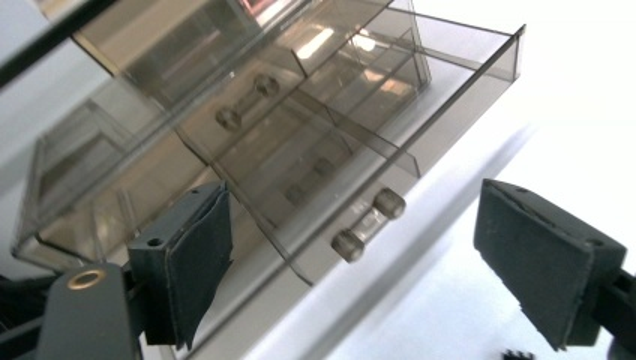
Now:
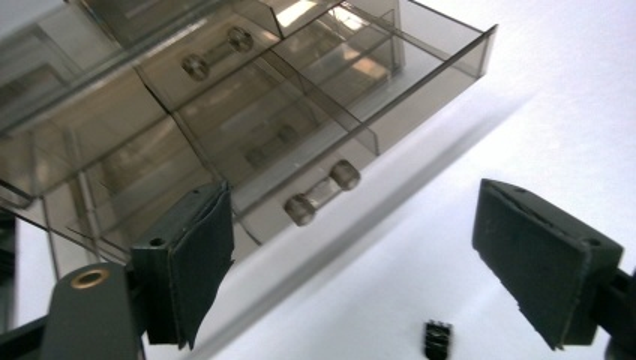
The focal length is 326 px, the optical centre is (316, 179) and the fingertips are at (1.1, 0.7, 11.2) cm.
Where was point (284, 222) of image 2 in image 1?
[333, 260]
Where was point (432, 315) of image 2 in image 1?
[508, 343]
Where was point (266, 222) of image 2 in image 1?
[315, 262]
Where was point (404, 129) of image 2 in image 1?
[443, 147]
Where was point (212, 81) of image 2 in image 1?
[245, 128]
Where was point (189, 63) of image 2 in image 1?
[222, 116]
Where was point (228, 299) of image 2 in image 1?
[289, 340]
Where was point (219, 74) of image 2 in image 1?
[251, 120]
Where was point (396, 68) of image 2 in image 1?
[423, 83]
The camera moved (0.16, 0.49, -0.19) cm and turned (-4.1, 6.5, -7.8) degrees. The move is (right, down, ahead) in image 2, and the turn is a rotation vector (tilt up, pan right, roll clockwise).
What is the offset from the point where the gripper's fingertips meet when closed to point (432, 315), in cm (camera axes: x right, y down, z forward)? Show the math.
Match in image 1: (508, 343)
Lens distortion: small, but the parallax is too slight for a reliable depth
Depth: about 14.5 cm
Right of the camera = (x - centre x) * depth / focal length = (432 - 316) * 14.5 / 326 = 5.2 cm
Down from the camera = (y - centre y) * depth / focal length = (315 - 179) * 14.5 / 326 = 6.0 cm
Offset = (right, down, depth) - fingertips = (5.2, 6.0, 14.5) - (1.1, 0.7, 11.2) = (4.1, 5.3, 3.3) cm
Between the fingers? no
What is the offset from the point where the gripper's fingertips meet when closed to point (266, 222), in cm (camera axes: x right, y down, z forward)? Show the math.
Match in image 1: (315, 262)
Lens distortion: small
Corrected for the turn = (315, 262) rotated by (4.1, -6.5, 7.8) degrees = (269, 235)
Disparity in y = 235 - 222 = 13 px
Pixels from centre = 235 - 179 = 56 px
Depth = (focal length * move down - pixels from centre * move ahead) / disparity = (326 * 0.49 - 56 * (-0.19)) / 13 = (159.74 - (-10.64)) / 13 = 170.38 / 13 = 13.1 cm
Right of the camera = (x - centre x) * depth / focal length = (266 - 316) * 13.1 / 326 = -2.0 cm
Down from the camera = (y - centre y) * depth / focal length = (222 - 179) * 13.1 / 326 = 1.7 cm
Offset = (right, down, depth) - fingertips = (-2.0, 1.7, 13.1) - (1.1, 0.7, 11.2) = (-3.1, 1.0, 1.9) cm
Between the fingers? maybe
